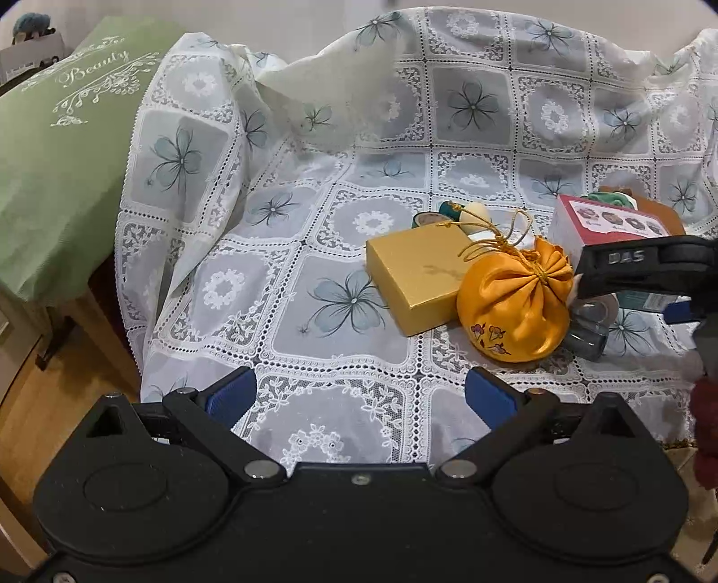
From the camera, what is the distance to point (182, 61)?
300mm

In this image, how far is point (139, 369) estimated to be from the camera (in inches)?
11.57

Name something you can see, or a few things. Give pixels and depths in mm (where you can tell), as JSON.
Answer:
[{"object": "gold box", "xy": [415, 276], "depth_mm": 243}, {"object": "wooden floor", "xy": [50, 413]}, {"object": "green pillow", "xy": [59, 157]}, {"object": "orange satin drawstring pouch", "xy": [514, 305], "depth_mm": 188}, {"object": "clear jar", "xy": [588, 332]}]

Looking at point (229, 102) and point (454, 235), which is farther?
point (229, 102)

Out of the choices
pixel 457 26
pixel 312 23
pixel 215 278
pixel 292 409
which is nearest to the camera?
pixel 292 409

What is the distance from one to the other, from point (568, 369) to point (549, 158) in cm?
33.1

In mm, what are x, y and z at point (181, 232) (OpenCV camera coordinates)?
(-189, -63, 310)

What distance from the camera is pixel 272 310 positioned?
10.46 inches

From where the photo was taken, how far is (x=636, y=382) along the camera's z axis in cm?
18.1

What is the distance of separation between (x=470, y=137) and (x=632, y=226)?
257 mm

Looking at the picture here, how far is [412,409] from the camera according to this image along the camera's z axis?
199mm

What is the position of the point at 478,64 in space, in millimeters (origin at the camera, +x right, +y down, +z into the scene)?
(150, -295, 340)

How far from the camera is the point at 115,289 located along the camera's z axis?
0.297m

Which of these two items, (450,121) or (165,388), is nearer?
(165,388)

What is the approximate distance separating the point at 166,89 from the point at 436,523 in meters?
0.420

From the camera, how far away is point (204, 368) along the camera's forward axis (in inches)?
9.10

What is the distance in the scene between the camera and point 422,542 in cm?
4.2

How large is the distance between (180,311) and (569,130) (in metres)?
0.521
